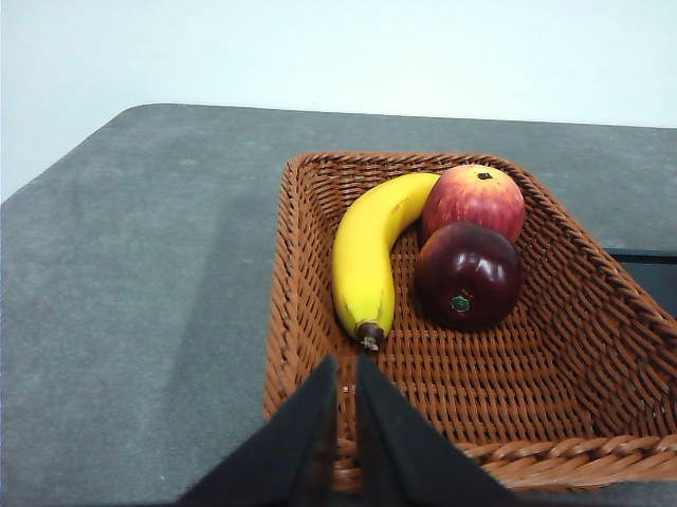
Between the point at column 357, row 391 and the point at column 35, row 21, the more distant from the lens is the point at column 35, row 21.
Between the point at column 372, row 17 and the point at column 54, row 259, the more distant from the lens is the point at column 372, row 17.
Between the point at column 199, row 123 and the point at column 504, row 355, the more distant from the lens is the point at column 199, row 123.
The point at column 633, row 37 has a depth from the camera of 0.664 m.
